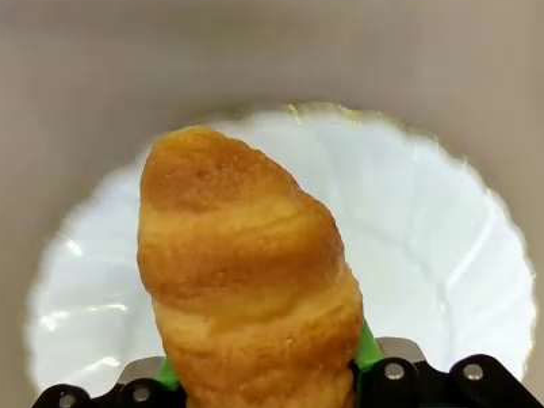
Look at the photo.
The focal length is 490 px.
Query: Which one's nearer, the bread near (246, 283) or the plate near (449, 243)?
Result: The bread
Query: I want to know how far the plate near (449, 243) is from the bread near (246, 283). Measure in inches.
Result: 4 inches
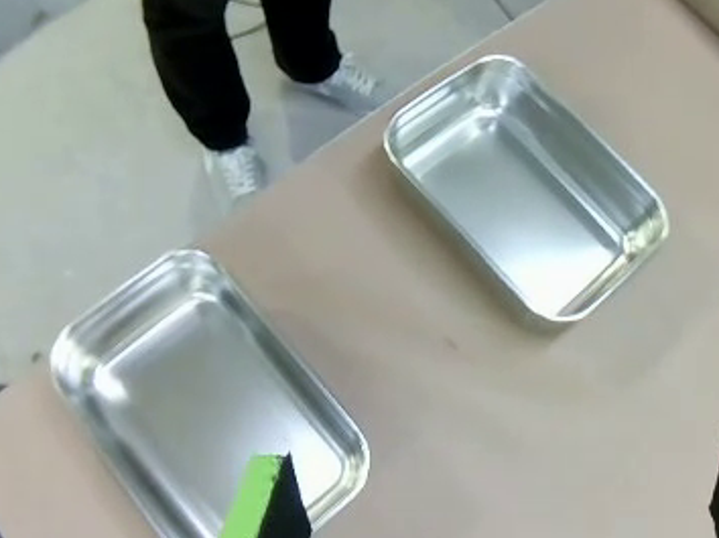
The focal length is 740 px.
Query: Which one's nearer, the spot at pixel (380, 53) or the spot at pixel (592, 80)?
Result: The spot at pixel (592, 80)
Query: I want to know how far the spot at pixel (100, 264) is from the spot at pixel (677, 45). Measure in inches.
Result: 49 inches
